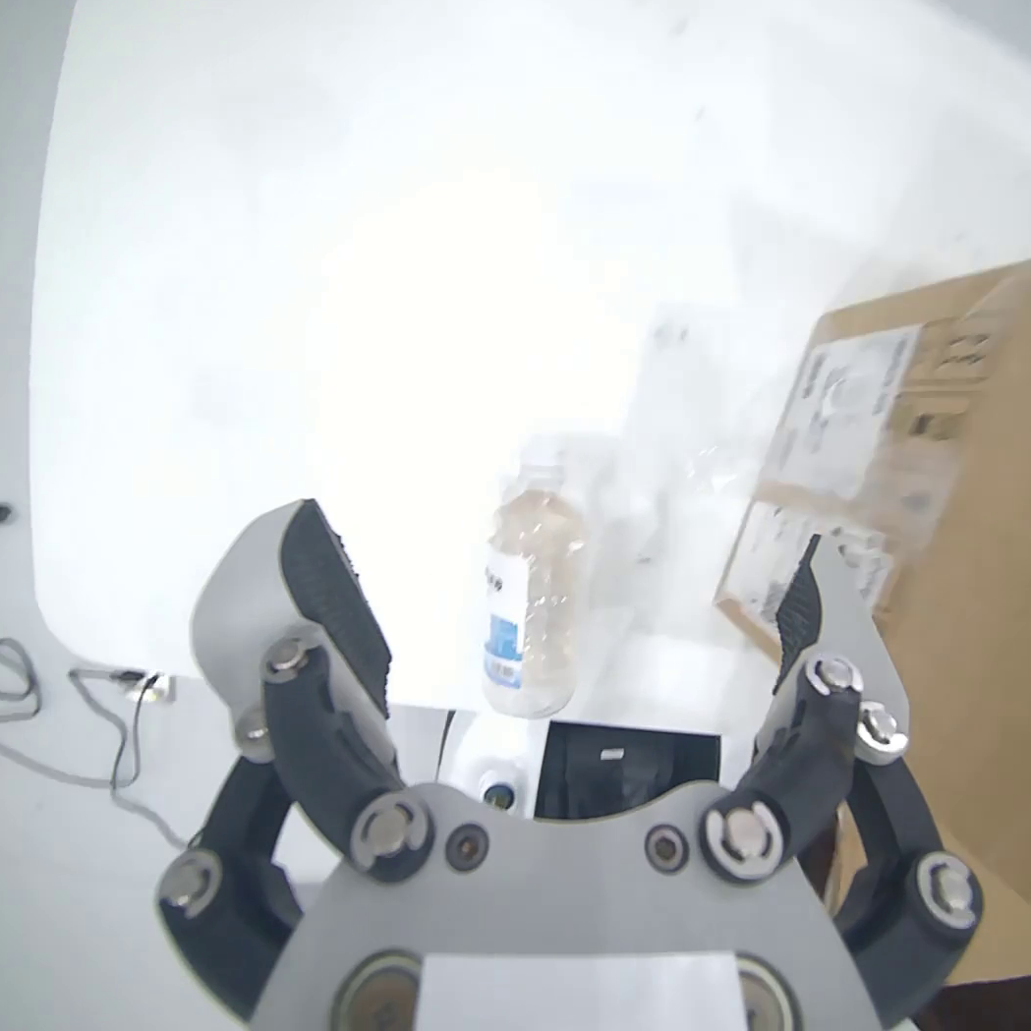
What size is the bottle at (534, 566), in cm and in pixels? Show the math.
Physical size ≈ 19.0 cm
Opposite edges: (525, 716), (542, 439)
Apparent size = √((542 − 525)² + (716 − 439)²) = 278 px
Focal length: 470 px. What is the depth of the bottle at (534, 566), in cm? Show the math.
Distance = focal length × physical size / apparent size = 470 × 19.0 / 278 = 32.1 cm
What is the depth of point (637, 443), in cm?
34.3
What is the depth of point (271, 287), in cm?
28.2
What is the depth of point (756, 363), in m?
0.343
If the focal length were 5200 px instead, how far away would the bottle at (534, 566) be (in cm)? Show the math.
Distance = focal length × physical size / apparent size = 5200 × 19.0 / 278 = 355.4 cm
